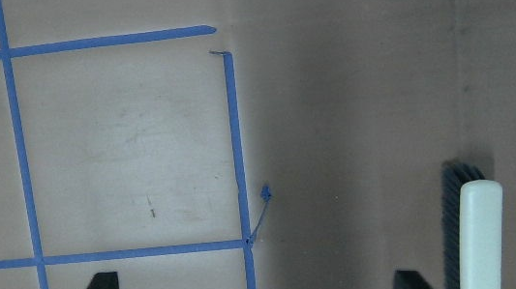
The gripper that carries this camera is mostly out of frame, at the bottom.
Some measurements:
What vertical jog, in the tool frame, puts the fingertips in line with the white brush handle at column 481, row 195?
Down: 46 millimetres.
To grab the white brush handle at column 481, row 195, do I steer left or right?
Right.
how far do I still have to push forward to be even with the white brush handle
267 millimetres.
